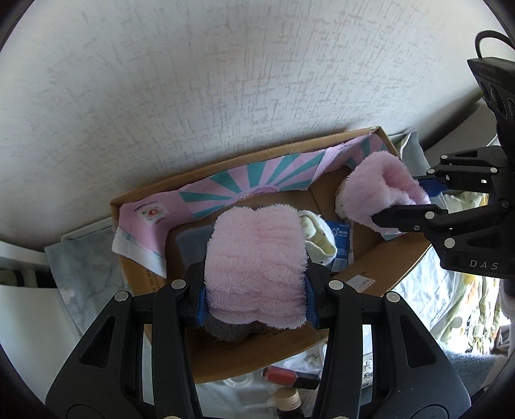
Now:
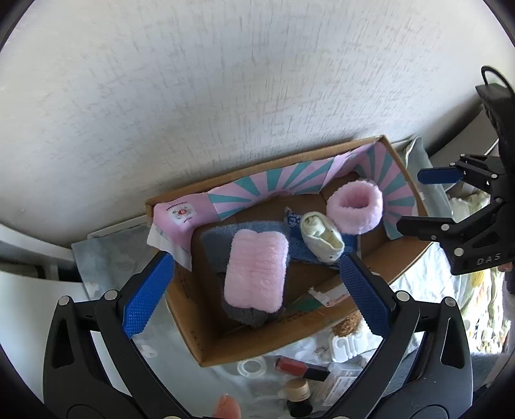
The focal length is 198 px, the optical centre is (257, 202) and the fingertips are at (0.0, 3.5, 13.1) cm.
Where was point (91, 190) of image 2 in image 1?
[56, 190]
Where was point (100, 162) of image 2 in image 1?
[59, 159]
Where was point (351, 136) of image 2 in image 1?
[344, 127]
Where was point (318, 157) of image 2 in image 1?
[307, 149]
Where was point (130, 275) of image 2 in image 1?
[106, 279]
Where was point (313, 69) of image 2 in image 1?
[304, 42]
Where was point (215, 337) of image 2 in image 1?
[196, 349]
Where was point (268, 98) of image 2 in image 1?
[248, 76]
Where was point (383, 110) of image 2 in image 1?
[380, 99]
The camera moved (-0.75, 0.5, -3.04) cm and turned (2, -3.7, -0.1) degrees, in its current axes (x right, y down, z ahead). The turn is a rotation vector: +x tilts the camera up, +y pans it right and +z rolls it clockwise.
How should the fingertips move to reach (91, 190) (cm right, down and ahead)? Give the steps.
Match in image 1: (56, 190)
Lens distortion: too large to triangulate
Estimated depth ≈ 15.4 cm
Right of the camera ≈ -17.5 cm
Down from the camera ≈ -1.3 cm
Offset = (right, down, depth) - fingertips = (-17.5, -1.3, 15.4) - (0.0, 3.5, 13.1) = (-17.5, -4.8, 2.3) cm
Between the fingers? no
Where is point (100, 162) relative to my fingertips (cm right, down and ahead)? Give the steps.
Match in image 1: (59, 159)
Lens distortion: too large to triangulate
Estimated depth ≈ 13.2 cm
Right of the camera ≈ -14.0 cm
Down from the camera ≈ -3.5 cm
Offset = (right, down, depth) - fingertips = (-14.0, -3.5, 13.2) - (0.0, 3.5, 13.1) = (-14.0, -7.0, 0.1) cm
Between the fingers? no
